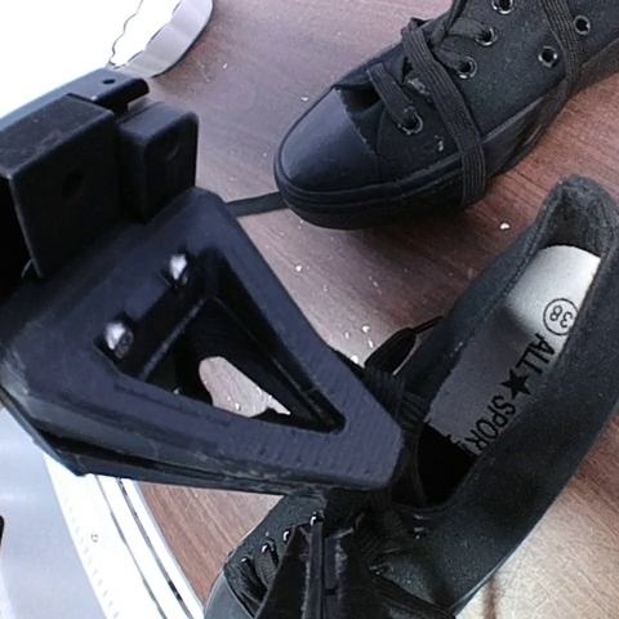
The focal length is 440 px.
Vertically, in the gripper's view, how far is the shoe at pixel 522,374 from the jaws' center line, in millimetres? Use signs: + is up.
10

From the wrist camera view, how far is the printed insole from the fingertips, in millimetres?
92

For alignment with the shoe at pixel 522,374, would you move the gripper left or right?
right

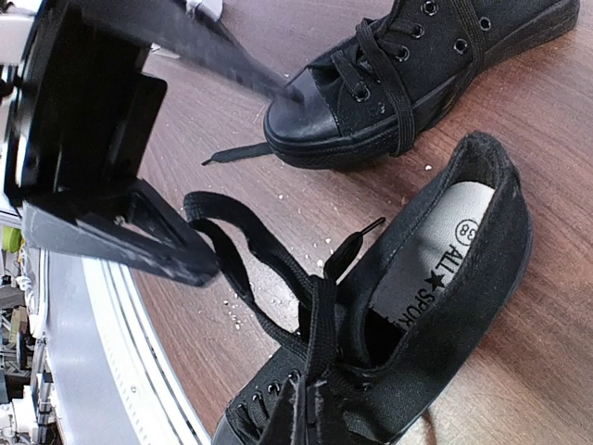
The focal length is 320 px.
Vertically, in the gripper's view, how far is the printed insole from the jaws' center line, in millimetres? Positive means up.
10

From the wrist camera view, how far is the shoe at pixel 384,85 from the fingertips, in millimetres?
146

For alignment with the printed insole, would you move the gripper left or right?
right

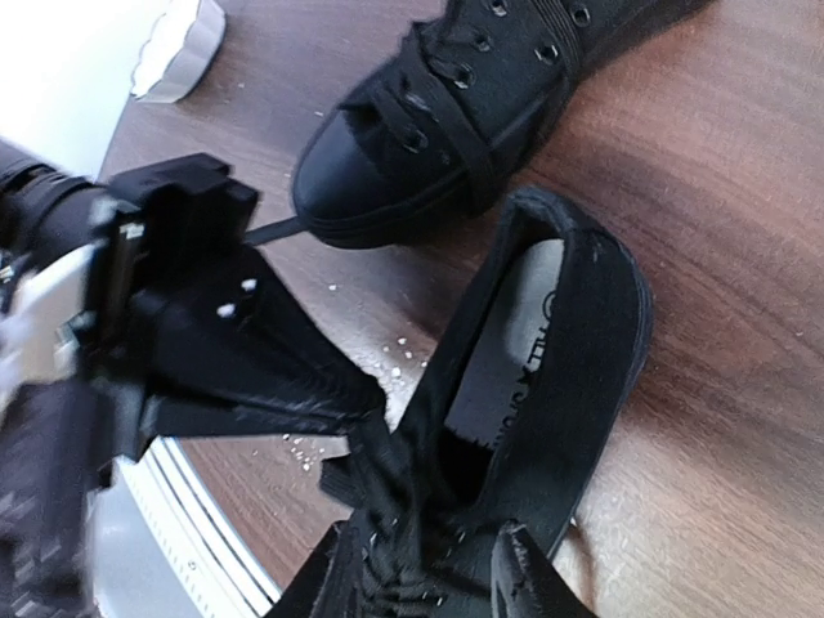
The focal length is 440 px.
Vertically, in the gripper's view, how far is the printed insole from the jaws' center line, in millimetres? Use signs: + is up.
16

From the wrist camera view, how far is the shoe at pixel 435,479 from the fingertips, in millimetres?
34

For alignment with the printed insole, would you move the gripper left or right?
right

